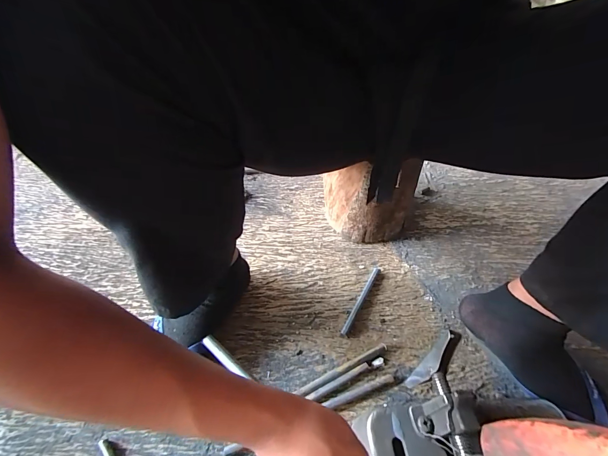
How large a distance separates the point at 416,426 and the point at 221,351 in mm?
246

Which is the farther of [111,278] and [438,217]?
[438,217]

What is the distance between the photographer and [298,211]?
0.683 metres

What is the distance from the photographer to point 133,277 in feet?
1.712

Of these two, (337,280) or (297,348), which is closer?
(297,348)

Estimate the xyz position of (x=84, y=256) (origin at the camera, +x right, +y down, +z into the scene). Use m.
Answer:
(-0.412, 0.054, 0.538)

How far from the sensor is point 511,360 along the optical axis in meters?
0.450

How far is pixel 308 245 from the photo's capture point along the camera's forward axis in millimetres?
616

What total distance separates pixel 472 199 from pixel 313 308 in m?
0.500

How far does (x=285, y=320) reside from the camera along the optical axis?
0.503 meters

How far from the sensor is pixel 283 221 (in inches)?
25.85

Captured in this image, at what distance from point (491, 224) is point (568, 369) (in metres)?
0.342

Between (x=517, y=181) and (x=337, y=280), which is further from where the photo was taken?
(x=517, y=181)

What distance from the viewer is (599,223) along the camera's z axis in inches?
13.51

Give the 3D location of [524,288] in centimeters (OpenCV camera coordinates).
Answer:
(29.8, 8.2, 42.2)

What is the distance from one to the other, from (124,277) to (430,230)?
622 millimetres

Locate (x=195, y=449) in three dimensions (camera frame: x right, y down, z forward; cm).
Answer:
(-14.0, 28.4, 37.8)

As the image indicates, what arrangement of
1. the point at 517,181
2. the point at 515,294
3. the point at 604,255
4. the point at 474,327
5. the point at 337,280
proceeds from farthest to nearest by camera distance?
the point at 517,181, the point at 337,280, the point at 474,327, the point at 515,294, the point at 604,255

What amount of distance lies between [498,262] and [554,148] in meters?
0.325

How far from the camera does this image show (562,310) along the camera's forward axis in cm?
37.6

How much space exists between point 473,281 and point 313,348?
340 millimetres

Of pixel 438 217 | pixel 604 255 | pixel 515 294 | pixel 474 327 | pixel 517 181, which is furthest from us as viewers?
pixel 517 181

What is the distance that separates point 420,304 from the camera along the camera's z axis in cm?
55.0
